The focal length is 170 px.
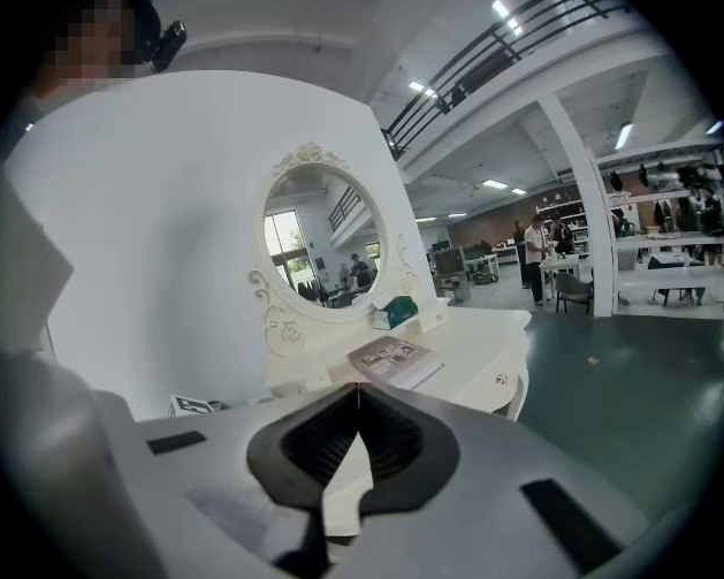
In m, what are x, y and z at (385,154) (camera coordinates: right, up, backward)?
(0.116, 0.691, -0.761)

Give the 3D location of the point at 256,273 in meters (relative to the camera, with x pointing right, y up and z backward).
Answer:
(-0.332, 0.052, -0.496)

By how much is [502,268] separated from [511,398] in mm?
5522

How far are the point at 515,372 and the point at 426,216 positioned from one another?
4693mm

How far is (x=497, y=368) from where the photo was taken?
14.30 inches

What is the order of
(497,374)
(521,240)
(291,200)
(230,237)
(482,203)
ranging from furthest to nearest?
(482,203), (521,240), (291,200), (230,237), (497,374)

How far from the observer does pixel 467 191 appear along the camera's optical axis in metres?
3.642

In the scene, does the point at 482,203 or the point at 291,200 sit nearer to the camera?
the point at 291,200

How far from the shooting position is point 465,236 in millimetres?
4378

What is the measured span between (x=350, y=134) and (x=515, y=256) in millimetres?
5248

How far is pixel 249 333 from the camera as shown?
50.3cm

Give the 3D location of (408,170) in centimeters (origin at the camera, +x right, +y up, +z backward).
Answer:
(77.3, 201.0, -257.2)

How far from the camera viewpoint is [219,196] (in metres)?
0.456

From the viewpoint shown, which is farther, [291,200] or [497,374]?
[291,200]

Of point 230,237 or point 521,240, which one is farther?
point 521,240

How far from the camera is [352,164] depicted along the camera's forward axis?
25.09 inches

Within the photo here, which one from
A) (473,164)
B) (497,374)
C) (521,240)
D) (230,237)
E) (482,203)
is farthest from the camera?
(482,203)

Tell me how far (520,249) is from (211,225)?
4377 mm

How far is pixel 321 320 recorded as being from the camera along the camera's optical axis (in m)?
0.576

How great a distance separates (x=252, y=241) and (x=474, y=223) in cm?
535.9

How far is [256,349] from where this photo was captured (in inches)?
20.05

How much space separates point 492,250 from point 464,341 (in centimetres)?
495.7

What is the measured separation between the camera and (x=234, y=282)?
48.8 cm
